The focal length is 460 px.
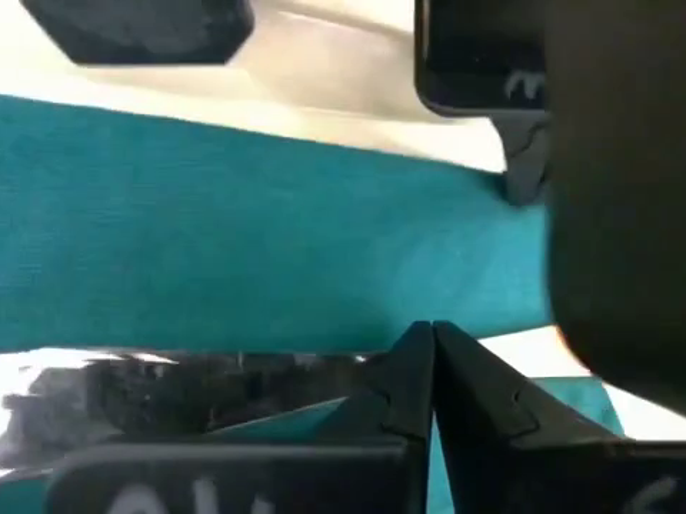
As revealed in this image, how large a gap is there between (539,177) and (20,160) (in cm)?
12.3

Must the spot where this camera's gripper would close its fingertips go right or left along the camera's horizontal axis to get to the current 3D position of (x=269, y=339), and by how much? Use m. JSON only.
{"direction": "left", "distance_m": 0.038}

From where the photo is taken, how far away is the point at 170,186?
10.7cm

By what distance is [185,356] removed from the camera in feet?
0.341

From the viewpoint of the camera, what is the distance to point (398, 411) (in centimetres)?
6.3

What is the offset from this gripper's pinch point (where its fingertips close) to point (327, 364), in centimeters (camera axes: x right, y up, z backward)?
(-2.4, -0.6, -0.4)

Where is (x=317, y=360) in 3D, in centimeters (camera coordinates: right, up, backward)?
(-0.6, -2.5, -11.2)

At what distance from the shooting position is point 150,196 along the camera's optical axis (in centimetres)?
10.5

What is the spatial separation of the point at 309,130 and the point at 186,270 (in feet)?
0.149

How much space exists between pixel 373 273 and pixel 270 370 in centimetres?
3.5

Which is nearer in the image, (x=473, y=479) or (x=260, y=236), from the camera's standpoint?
(x=473, y=479)

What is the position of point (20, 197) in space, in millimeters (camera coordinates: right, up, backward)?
(-64, 12, -98)

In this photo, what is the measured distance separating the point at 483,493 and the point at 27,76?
0.380 ft

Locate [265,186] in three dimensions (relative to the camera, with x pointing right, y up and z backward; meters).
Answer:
(-0.018, 0.017, -0.113)

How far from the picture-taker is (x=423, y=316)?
12.1 centimetres

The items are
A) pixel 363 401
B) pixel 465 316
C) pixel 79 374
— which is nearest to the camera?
pixel 363 401

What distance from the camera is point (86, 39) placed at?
3.07 inches

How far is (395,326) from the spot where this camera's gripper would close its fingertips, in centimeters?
1.3

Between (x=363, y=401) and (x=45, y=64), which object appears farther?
(x=45, y=64)

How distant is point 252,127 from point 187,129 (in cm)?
1.4

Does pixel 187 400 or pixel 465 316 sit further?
pixel 465 316

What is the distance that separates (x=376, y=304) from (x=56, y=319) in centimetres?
6.9

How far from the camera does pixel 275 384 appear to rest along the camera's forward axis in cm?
10.8

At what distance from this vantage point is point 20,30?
99 mm

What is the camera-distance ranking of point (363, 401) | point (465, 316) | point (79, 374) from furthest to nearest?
point (465, 316) → point (79, 374) → point (363, 401)

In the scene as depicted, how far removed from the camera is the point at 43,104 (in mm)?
101

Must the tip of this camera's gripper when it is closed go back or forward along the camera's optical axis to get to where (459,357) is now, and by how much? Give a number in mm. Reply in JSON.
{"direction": "back", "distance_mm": 26}
